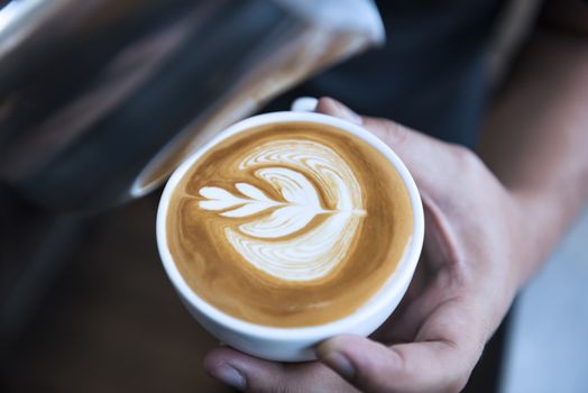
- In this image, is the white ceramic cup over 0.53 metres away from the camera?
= No.
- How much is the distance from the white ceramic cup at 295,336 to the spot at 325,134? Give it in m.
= 0.098
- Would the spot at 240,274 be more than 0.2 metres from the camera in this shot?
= Yes.
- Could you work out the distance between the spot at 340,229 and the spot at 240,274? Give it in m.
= 0.043
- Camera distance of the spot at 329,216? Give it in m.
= 0.333
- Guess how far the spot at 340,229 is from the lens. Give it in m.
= 0.328
